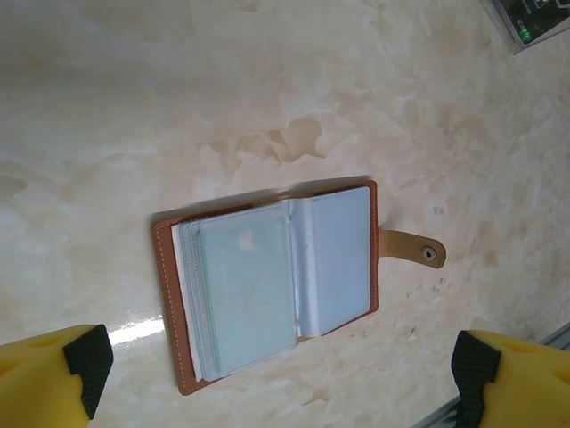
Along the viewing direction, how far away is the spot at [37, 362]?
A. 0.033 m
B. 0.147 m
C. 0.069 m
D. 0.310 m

C.

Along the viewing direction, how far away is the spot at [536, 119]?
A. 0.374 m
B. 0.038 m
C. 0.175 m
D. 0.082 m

A.

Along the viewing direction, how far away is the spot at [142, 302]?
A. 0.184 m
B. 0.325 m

A.

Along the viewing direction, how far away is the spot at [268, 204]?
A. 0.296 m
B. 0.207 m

B.

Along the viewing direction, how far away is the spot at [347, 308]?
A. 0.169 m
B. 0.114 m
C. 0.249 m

C.

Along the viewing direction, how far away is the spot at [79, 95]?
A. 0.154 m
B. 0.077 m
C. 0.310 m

A.

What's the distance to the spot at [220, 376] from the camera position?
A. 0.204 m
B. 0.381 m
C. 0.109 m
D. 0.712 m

A.

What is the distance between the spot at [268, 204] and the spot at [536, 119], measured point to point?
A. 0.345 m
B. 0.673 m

A.

